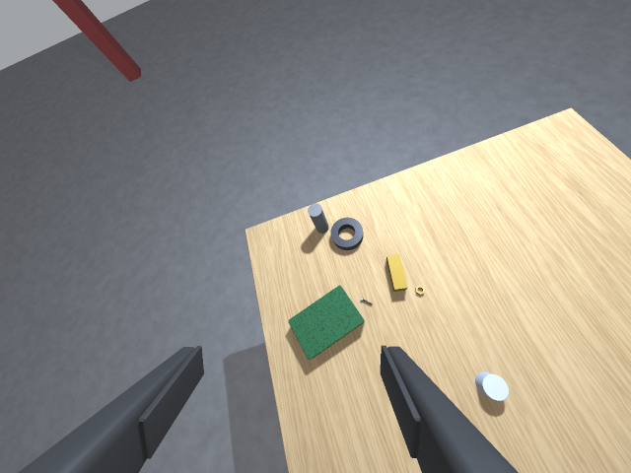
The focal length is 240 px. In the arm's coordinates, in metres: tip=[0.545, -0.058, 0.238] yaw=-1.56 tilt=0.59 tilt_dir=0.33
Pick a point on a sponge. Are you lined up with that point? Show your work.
Sponge: at (325, 322)
Spot straight below the gripper: (350, 340)
Offset right in the image ~ -0.036 m
Offset up in the image ~ 0.026 m
Image right, in the arm's axes = (cos(yaw), sin(yaw)) = (cos(-1.56), sin(-1.56)) = (0.011, -1.000)
Image up, in the arm's axes = (-sin(yaw), cos(yaw)) = (1.000, 0.011)
Move = offset right * image right + offset up * image up = -0.036 * (0.011, -1.000) + 0.026 * (1.000, 0.011) = (0.026, 0.036) m
New position = tip + move = (0.545, -0.058) + (0.026, 0.036) = (0.571, -0.022) m
Distance to move = sqrt(0.026**2 + 0.036**2) = 0.044 m
Lined up (within 0.02 m)? 0.044 >= 0.02, so no
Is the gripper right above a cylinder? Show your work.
Cylinder: at (492, 385)
Spot straight below the gripper: (350, 340)
Offset right in the image ~ 0.184 m
Offset up in the image ~ -0.054 m
Image right, in the arm's axes = (cos(yaw), sin(yaw)) = (cos(-1.56), sin(-1.56)) = (0.011, -1.000)
Image up, in the arm's axes = (-sin(yaw), cos(yaw)) = (1.000, 0.011)
Move = offset right * image right + offset up * image up = 0.184 * (0.011, -1.000) + (-0.054) * (1.000, 0.011) = (-0.052, -0.185) m
New position = tip + move = (0.545, -0.058) + (-0.052, -0.185) = (0.493, -0.243) m
Distance to move = sqrt((-0.052)**2 + (-0.185)**2) = 0.192 m
Lined up (within 0.02 m)? 0.192 >= 0.02, so no
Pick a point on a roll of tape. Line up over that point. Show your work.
Roll of tape: at (343, 226)
Spot straight below the gripper: (350, 340)
Offset right in the image ~ -0.001 m
Offset up in the image ~ 0.201 m
Image right, in the arm's axes = (cos(yaw), sin(yaw)) = (cos(-1.56), sin(-1.56)) = (0.011, -1.000)
Image up, in the arm's axes = (-sin(yaw), cos(yaw)) = (1.000, 0.011)
Move = offset right * image right + offset up * image up = -0.001 * (0.011, -1.000) + 0.201 * (1.000, 0.011) = (0.201, 0.003) m
New position = tip + move = (0.545, -0.058) + (0.201, 0.003) = (0.746, -0.055) m
Distance to move = sqrt(0.201**2 + 0.003**2) = 0.201 m
Lined up before the move (within 0.02 m)? 0.201 >= 0.02, so no
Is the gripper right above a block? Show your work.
Block: at (396, 273)
Spot straight below the gripper: (350, 340)
Offset right in the image ~ 0.084 m
Offset up in the image ~ 0.101 m
Image right, in the arm's axes = (cos(yaw), sin(yaw)) = (cos(-1.56), sin(-1.56)) = (0.011, -1.000)
Image up, in the arm's axes = (-sin(yaw), cos(yaw)) = (1.000, 0.011)
Move = offset right * image right + offset up * image up = 0.084 * (0.011, -1.000) + 0.101 * (1.000, 0.011) = (0.102, -0.083) m
New position = tip + move = (0.545, -0.058) + (0.102, -0.083) = (0.647, -0.141) m
Distance to move = sqrt(0.102**2 + (-0.083)**2) = 0.132 m
Lined up (within 0.02 m)? 0.132 >= 0.02, so no
